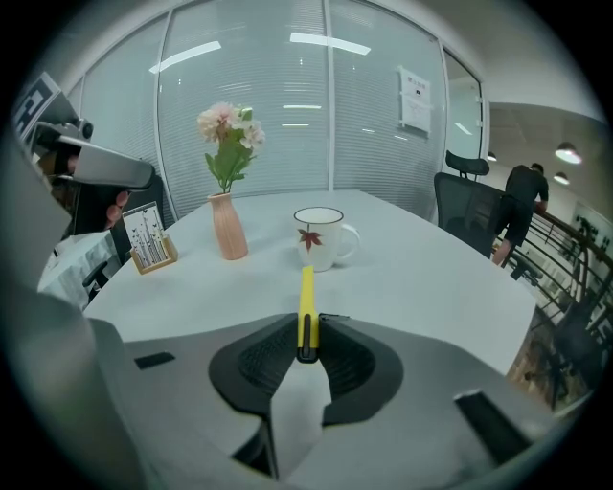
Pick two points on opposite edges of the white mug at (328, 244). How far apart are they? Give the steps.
Actual size ≈ 10.3 cm
Opposite edges: (324, 208), (331, 266)
Apparent size = sqrt((331 - 324)^2 + (266 - 208)^2) = 58 px
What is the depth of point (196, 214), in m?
0.597
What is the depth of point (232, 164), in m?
0.218
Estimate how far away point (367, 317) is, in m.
0.168
